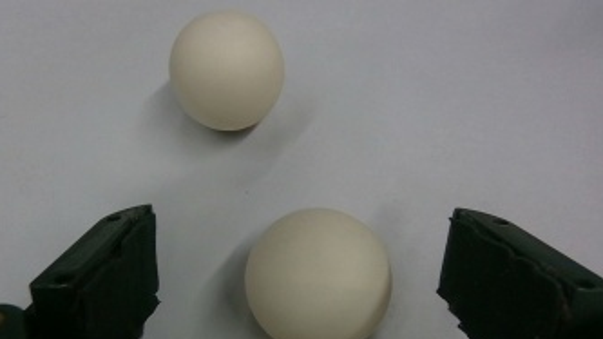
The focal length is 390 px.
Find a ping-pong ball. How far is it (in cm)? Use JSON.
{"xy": [319, 276], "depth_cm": 9.4}
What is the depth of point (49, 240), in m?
0.135
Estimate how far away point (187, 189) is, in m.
0.143
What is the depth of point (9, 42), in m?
0.169
